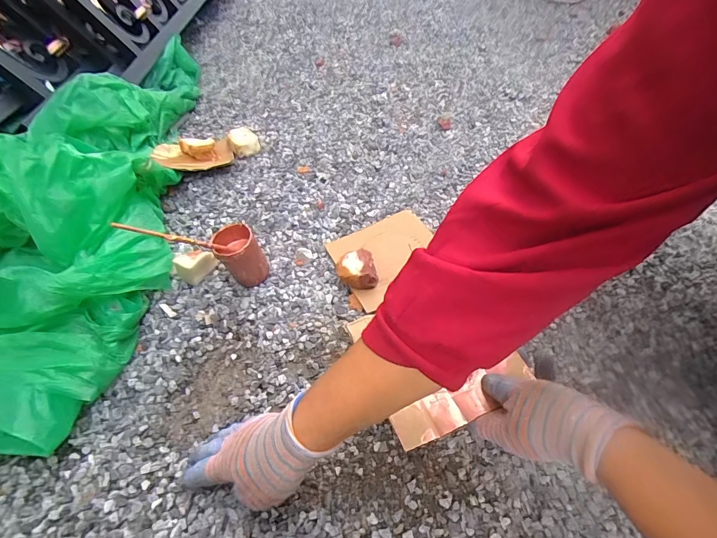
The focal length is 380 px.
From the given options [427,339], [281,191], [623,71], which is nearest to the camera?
[623,71]

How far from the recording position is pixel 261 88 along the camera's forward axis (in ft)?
2.96

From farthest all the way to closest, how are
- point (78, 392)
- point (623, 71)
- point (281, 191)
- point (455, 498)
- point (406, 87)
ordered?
point (406, 87), point (281, 191), point (78, 392), point (455, 498), point (623, 71)

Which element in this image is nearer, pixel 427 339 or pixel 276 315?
pixel 427 339

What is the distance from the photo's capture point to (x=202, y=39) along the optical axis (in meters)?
1.01

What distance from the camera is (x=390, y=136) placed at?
753mm

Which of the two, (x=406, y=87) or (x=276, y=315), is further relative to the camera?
(x=406, y=87)

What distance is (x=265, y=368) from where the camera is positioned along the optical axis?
47.5 centimetres

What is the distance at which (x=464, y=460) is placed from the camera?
15.58 inches

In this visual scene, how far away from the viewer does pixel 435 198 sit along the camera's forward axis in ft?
2.09

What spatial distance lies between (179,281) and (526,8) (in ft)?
4.40

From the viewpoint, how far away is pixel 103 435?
431mm

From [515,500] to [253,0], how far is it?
1573 mm

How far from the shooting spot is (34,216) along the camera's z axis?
18.44 inches

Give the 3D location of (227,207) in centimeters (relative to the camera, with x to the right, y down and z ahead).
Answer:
(-22.5, -10.6, 64.7)

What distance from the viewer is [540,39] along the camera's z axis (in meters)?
1.03

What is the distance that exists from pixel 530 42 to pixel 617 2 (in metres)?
0.41

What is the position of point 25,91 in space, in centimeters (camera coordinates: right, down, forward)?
(-60.1, -32.0, 68.0)

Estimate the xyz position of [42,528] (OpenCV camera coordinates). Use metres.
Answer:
(-0.318, 0.261, 0.379)

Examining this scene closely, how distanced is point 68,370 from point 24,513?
14.5cm

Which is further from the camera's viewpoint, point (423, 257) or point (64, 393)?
point (64, 393)

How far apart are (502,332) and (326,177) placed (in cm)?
51.4

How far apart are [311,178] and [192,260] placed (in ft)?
0.86
